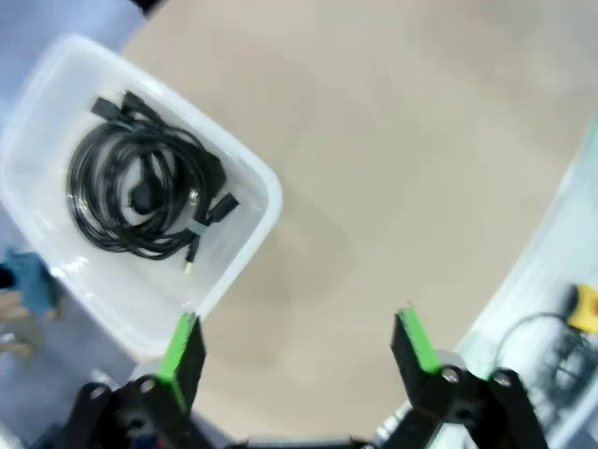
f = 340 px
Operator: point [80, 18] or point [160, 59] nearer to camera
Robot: point [160, 59]
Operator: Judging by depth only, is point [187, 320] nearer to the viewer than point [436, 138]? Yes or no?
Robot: Yes.
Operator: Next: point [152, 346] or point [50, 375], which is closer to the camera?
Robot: point [152, 346]
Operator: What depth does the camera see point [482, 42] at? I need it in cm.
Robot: 37.7
